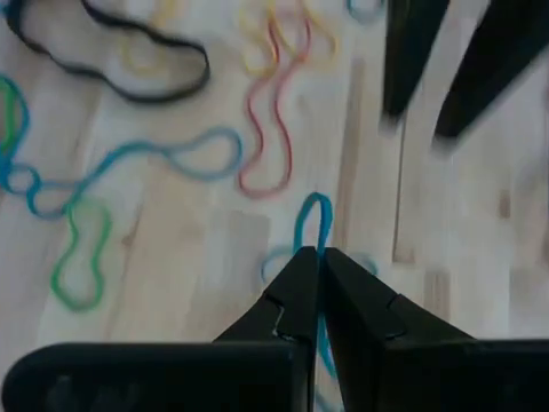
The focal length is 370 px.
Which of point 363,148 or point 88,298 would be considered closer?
point 88,298

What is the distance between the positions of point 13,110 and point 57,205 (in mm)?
76

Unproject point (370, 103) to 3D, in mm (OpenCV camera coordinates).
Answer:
(72, -78, 279)

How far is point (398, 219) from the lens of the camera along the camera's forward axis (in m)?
0.262

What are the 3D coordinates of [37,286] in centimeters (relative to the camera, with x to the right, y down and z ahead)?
(-15.0, 5.1, 24.1)

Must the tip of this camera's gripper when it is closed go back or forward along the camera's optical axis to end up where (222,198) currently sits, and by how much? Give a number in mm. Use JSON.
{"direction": "forward", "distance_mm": 150}

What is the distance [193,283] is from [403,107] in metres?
0.176

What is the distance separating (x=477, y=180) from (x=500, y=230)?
4.0cm

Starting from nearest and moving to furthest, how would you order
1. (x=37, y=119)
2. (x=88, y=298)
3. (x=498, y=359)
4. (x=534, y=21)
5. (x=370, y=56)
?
(x=498, y=359), (x=534, y=21), (x=88, y=298), (x=37, y=119), (x=370, y=56)

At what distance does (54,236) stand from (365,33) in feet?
0.884

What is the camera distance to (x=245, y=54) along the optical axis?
0.281 m

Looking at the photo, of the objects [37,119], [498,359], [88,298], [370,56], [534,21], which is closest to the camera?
[498,359]

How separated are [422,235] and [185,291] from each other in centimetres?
16.7

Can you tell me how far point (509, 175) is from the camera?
10.74 inches

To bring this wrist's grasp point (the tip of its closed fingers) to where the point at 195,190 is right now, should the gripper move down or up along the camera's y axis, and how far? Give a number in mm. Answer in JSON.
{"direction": "up", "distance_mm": 28}

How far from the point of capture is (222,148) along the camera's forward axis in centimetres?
26.6

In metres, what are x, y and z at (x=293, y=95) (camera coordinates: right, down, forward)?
(0.014, -0.082, 0.277)

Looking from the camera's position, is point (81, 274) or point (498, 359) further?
point (81, 274)

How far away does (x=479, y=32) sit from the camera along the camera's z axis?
0.461 ft

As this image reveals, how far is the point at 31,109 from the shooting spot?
0.264m

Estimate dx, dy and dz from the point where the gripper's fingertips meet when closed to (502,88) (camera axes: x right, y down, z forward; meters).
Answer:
(0.061, -0.057, 0.011)

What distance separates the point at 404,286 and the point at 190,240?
149mm

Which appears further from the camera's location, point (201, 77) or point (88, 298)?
point (201, 77)

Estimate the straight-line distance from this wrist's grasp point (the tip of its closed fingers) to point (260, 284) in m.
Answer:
0.146

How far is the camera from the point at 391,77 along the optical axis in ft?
0.409

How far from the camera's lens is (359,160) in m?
0.269

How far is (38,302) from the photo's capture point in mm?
239
